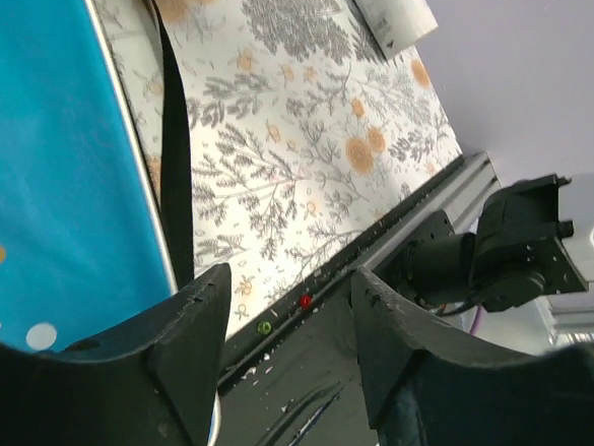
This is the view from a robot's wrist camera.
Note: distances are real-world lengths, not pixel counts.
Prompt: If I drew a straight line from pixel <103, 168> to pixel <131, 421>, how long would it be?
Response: Approximately 16.9cm.

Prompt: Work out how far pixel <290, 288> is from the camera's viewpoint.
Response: Approximately 29.7cm.

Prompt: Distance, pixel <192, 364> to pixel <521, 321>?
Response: Approximately 57.5cm.

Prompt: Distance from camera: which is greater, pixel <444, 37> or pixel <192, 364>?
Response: Pixel <444, 37>.

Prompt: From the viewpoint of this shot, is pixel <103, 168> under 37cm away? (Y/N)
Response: Y.

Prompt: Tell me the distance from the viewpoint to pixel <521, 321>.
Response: Approximately 55.0cm.

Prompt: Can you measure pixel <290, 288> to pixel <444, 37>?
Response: Approximately 47.9cm.

